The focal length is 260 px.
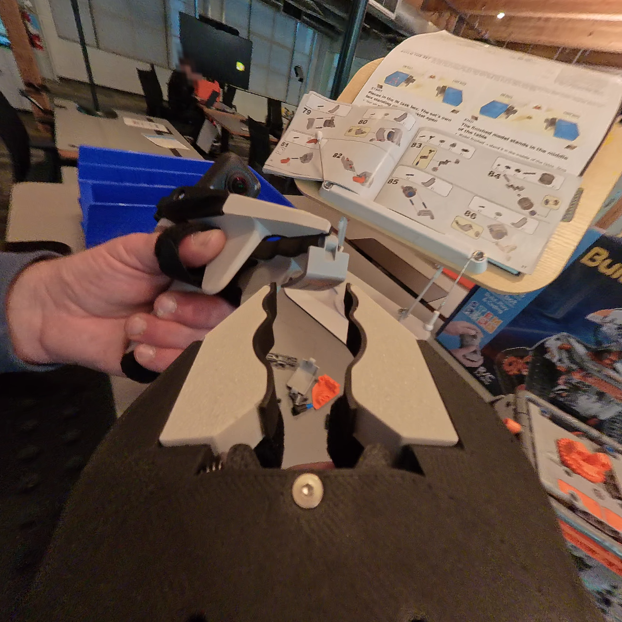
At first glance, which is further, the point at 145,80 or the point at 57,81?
the point at 57,81

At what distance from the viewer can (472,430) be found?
64mm

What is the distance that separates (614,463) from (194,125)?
5.148 meters

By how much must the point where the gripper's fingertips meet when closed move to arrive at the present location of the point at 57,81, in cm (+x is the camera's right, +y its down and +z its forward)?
(-417.8, -376.8, 414.2)

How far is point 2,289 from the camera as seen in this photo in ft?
0.509

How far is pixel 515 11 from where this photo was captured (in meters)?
4.042

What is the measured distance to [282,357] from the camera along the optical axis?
1.055 feet

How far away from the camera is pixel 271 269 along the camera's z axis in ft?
0.569

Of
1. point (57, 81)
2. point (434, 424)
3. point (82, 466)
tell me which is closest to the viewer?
point (434, 424)

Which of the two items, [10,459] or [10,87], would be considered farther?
[10,87]

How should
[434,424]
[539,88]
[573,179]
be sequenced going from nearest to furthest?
[434,424] < [573,179] < [539,88]

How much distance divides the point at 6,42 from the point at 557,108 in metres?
6.228

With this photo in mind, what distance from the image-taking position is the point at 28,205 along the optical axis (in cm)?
42.5

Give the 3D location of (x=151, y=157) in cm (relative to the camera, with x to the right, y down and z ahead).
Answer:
(-28.1, -27.0, 46.0)

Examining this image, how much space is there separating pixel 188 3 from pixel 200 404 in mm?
7897

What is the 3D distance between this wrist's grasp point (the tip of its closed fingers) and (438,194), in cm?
23.8

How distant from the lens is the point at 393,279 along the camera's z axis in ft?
1.883

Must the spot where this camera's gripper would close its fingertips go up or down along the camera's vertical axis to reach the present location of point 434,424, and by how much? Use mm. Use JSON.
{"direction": "down", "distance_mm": 43}

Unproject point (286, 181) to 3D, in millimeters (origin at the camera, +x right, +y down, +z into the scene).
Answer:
(-219, -1159, 2336)

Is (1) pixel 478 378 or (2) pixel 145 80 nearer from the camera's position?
(1) pixel 478 378

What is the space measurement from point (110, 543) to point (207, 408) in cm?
2.9

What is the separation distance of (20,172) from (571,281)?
2.426 meters

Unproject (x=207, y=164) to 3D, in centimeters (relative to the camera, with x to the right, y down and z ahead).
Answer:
(-20.3, -28.9, 51.4)

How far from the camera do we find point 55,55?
4241 mm

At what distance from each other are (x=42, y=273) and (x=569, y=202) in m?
0.464

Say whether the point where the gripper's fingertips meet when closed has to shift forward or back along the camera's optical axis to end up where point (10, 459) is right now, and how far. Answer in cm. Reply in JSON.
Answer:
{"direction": "forward", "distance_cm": 2.7}

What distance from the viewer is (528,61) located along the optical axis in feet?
1.102
